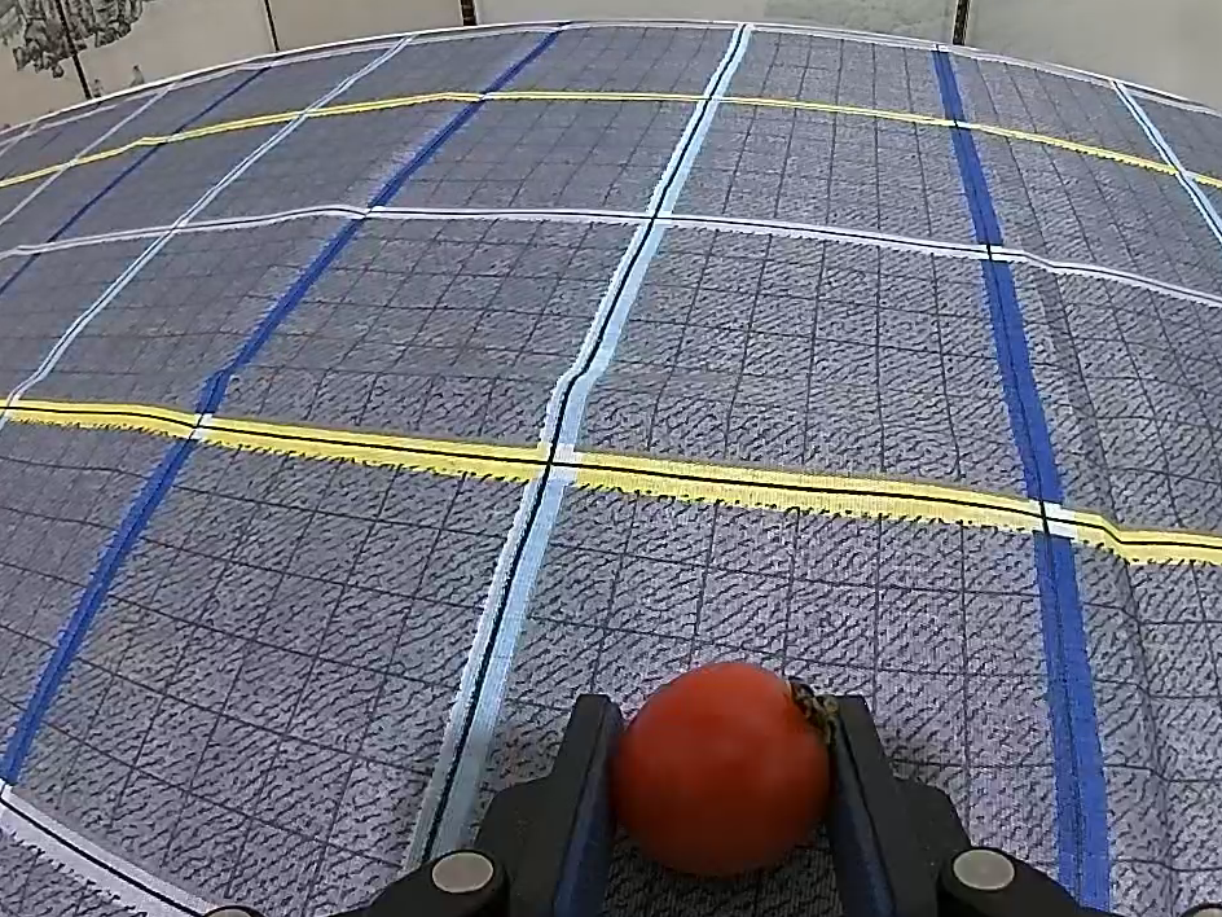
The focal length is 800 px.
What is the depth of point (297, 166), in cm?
28.0
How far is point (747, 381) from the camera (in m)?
0.183
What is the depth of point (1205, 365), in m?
0.192
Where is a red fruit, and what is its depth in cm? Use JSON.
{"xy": [719, 773], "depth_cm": 9.7}
